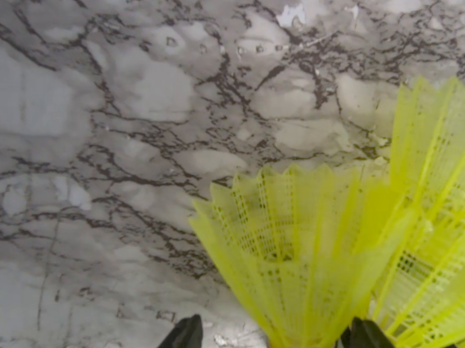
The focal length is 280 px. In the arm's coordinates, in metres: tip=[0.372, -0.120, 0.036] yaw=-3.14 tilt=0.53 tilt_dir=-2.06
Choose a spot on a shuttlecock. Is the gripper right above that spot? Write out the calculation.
Shuttlecock: at (296, 236)
Where the gripper would land: (274, 330)
Error right in the image: about 0.016 m
Error up in the image: about 0.025 m
Image right, in the arm's axes = (cos(yaw), sin(yaw)) = (cos(-3.14), sin(-3.14)) = (-1.000, -0.002)
Image up, in the arm's axes = (-sin(yaw), cos(yaw)) = (0.002, -1.000)
Move = error right * image right + error up * image up = 0.016 * (-1.000, -0.002) + 0.025 * (0.002, -1.000) = (-0.016, -0.025) m
Target = tip + move = (0.372, -0.120) + (-0.016, -0.025) = (0.356, -0.145) m
Length of the move = sqrt((-0.016)^2 + (-0.025)^2) = 0.030 m
Lined up (within 0.02 m)? 0.030 >= 0.02, so no
